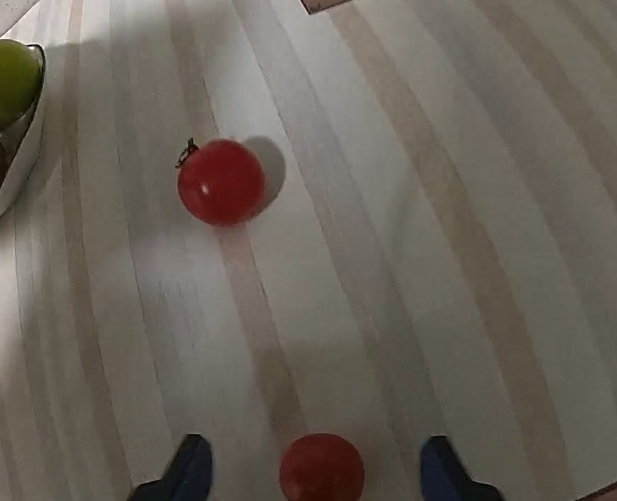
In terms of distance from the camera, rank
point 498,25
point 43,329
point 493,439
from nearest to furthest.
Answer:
1. point 493,439
2. point 498,25
3. point 43,329

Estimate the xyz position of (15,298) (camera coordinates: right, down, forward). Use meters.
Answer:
(-0.160, 0.018, 0.199)

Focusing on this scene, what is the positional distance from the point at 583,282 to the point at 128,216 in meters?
0.18

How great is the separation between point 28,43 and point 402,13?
0.31m

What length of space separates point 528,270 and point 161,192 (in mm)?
148

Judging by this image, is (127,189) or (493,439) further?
(127,189)

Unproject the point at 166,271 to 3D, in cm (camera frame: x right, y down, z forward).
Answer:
(-5.7, 0.7, 16.9)

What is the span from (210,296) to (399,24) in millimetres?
142

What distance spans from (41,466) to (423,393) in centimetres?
18.2

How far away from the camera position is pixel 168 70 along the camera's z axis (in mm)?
207

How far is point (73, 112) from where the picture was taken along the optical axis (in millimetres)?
225

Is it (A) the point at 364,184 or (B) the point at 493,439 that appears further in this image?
(A) the point at 364,184

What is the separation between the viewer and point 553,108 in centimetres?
14.3

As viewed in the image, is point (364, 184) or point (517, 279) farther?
point (364, 184)

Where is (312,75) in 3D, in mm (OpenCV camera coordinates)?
(1, -76, 177)

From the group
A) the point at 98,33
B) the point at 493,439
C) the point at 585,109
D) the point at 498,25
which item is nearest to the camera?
the point at 493,439

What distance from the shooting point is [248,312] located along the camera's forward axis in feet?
0.50

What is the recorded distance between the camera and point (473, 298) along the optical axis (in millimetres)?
133

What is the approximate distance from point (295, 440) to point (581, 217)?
12.5 cm

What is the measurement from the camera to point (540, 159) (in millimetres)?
139

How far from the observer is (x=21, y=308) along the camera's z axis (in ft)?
0.64

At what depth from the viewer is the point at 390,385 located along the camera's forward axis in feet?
0.43

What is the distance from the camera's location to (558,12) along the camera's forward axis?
15.5 cm
